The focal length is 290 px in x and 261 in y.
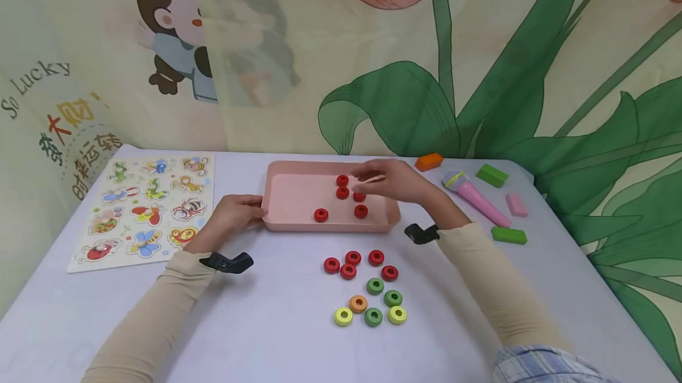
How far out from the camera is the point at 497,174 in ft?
2.34

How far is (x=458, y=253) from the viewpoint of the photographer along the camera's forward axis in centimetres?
41.4

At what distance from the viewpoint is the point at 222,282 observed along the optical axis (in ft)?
1.56

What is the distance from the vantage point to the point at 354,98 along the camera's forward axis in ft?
2.04

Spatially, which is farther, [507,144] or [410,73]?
[507,144]

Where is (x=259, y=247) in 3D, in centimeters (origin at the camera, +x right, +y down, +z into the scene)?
(-15.1, 11.5, 52.9)

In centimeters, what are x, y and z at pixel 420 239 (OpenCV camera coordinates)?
(13.0, 8.8, 48.4)

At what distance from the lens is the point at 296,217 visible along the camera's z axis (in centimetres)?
58.1

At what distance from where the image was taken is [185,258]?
38.3 centimetres

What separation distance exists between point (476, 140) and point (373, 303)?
51.1 cm

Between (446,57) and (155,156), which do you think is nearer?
(446,57)

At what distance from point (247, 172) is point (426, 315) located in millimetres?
469

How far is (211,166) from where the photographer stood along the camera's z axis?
645 millimetres

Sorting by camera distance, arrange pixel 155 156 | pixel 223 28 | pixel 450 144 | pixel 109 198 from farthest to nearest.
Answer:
pixel 450 144
pixel 155 156
pixel 109 198
pixel 223 28

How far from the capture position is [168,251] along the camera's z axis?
0.49m

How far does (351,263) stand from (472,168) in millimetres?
447

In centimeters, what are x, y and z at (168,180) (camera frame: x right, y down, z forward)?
(-36.7, -2.6, 60.0)

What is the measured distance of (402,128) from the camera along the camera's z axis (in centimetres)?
69.5

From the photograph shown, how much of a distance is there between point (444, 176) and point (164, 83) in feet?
2.11

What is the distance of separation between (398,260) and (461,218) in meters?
0.16

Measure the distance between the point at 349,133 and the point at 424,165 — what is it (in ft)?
0.68

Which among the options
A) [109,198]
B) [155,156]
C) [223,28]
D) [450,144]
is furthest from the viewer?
[450,144]

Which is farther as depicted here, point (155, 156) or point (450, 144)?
point (450, 144)
